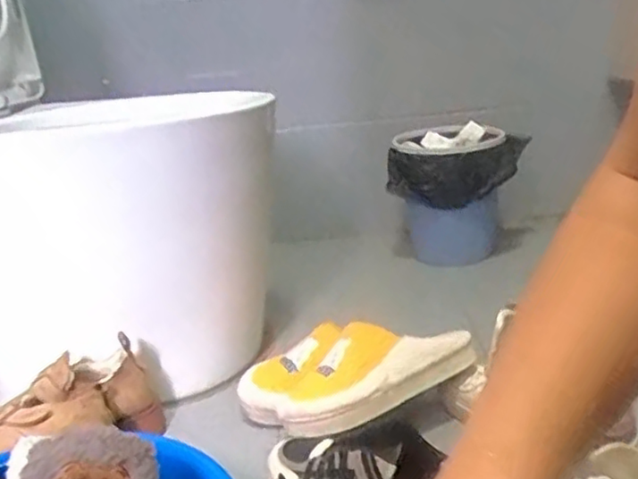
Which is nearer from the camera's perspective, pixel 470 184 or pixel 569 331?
pixel 569 331

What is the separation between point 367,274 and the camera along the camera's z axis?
51.80 inches

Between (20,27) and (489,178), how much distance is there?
0.825 m

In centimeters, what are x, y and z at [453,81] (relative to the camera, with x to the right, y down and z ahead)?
(31.9, -37.5, 156.2)

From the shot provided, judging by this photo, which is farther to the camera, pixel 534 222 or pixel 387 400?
pixel 534 222

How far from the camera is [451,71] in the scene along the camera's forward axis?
1554 millimetres

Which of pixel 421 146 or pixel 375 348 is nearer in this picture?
pixel 375 348

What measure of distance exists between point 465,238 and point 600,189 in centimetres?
89.6

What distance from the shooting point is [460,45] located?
5.066 ft

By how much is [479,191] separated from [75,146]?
2.302 ft

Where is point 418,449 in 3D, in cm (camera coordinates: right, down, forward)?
(9.6, 20.2, 63.5)

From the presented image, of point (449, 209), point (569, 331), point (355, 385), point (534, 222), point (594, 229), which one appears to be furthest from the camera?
point (534, 222)

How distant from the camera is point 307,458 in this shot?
26.46 inches

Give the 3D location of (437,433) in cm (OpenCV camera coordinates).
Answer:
(14.6, 23.9, 80.9)

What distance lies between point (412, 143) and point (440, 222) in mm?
171

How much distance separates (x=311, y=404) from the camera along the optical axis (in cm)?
72.3

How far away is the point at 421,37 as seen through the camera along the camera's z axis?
4.892 ft

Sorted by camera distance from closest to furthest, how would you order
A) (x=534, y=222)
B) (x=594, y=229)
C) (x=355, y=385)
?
1. (x=594, y=229)
2. (x=355, y=385)
3. (x=534, y=222)

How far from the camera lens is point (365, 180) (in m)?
1.532

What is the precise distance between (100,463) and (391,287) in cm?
87.0

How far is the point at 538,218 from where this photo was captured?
1355 millimetres

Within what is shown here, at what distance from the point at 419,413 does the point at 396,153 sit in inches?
21.07

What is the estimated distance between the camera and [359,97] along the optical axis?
4.755ft
